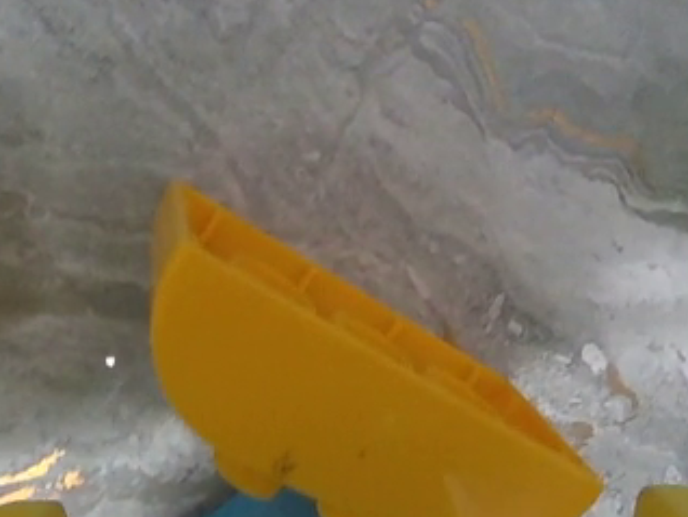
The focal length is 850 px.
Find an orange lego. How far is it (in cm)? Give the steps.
Location: (319, 394)
Edges: (294, 489), (398, 317)
Apparent size = sqrt((398 - 294)^2 + (489 - 317)^2) = 201 px
Actual size ≈ 2.4 cm
Distance from the camera = focal length * actual size / apparent size = 850 * 2.4 / 201 = 10.1 cm
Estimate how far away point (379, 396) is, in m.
0.097
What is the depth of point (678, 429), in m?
0.148
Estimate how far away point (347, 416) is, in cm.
9.7
